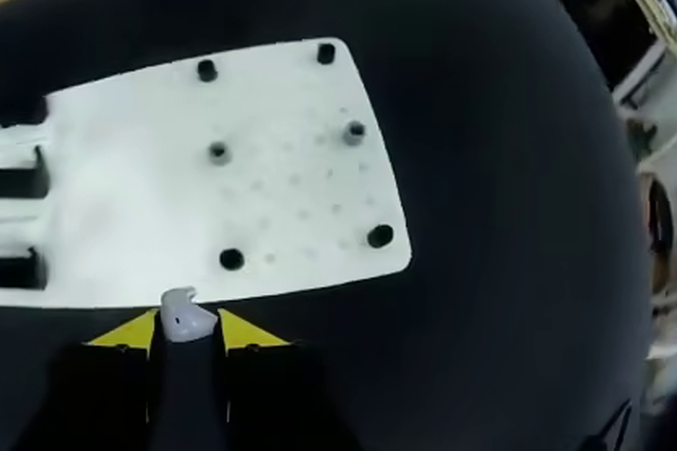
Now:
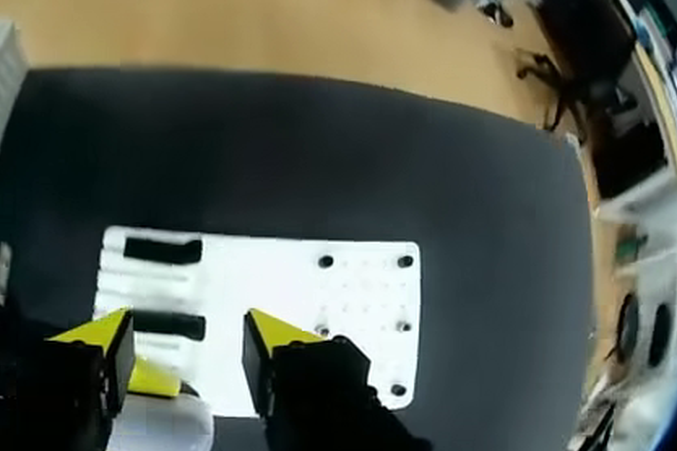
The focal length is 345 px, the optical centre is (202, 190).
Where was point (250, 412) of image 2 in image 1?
[136, 300]
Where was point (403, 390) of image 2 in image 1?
[388, 232]
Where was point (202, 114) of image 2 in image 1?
[74, 0]
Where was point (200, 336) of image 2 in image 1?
[44, 183]
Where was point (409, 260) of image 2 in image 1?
[331, 51]
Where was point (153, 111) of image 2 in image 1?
[32, 15]
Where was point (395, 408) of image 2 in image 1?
[385, 272]
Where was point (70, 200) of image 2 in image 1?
out of view
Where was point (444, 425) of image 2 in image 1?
[486, 298]
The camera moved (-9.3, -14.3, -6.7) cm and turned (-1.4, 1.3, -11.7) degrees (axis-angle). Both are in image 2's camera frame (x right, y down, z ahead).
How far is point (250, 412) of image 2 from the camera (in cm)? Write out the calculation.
Match in image 1: (136, 300)
Lens distortion: too large to triangulate
Depth ≈ 24.8 cm
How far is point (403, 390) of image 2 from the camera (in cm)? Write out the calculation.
Match in image 1: (388, 232)
Lens distortion: too large to triangulate
Depth ≈ 23.4 cm
